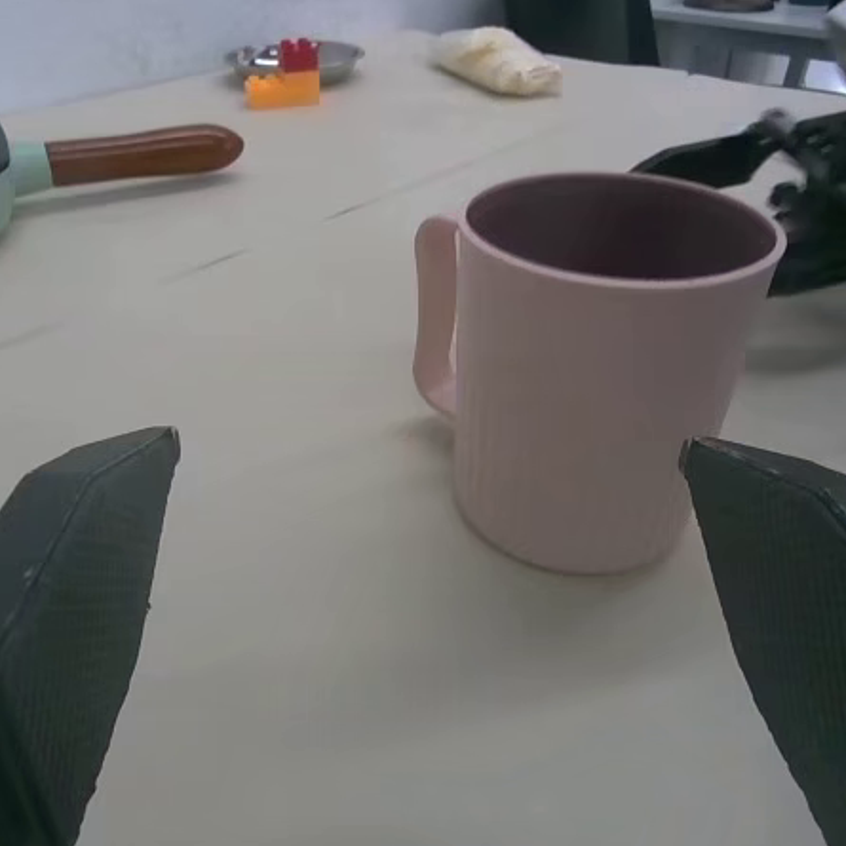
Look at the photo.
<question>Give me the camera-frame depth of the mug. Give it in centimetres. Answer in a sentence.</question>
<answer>The mug sits 18.1 cm from the camera.</answer>
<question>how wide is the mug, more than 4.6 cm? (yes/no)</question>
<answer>Yes</answer>
